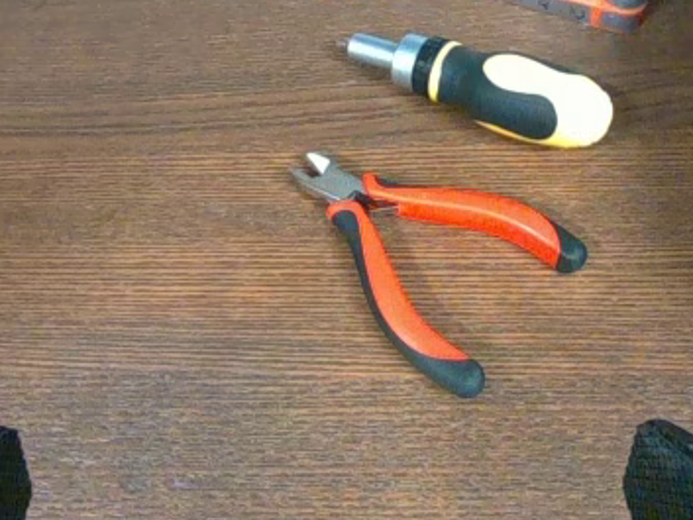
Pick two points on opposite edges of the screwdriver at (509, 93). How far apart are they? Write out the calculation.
True span ≈ 11.1 cm
Opposite edges: (349, 40), (608, 126)
Span in pixels = √((608 − 349)² + (126 − 40)²) = 273 px
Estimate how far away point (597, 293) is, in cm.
21.4
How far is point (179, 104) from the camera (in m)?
0.284
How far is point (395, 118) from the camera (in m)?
0.265
